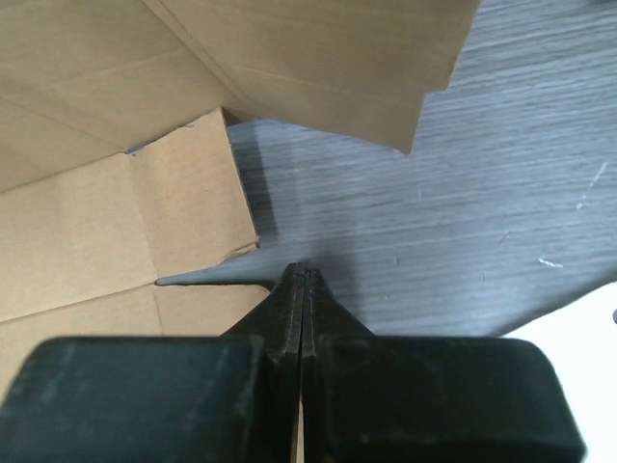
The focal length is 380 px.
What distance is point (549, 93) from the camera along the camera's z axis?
0.472 feet

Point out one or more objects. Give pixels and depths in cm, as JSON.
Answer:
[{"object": "white sheet", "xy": [578, 318], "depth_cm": 13.3}]

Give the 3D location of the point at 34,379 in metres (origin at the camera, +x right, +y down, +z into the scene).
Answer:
(-0.024, 0.013, 0.032)

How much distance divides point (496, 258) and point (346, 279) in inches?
2.27

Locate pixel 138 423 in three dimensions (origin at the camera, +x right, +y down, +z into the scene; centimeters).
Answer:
(-1.4, 1.5, 3.0)

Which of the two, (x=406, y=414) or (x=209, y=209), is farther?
(x=209, y=209)

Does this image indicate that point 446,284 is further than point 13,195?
No

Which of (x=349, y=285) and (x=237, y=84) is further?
(x=349, y=285)

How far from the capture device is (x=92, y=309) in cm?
16.8

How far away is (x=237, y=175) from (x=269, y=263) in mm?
39

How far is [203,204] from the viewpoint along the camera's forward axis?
0.15 metres

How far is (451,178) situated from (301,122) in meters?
0.06

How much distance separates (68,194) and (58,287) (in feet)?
0.14

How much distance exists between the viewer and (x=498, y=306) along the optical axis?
14.2 cm

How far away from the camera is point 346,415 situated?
0.03 metres

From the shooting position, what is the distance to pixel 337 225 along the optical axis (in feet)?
0.51

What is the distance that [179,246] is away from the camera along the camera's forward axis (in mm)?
155

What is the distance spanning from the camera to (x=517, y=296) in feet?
0.46
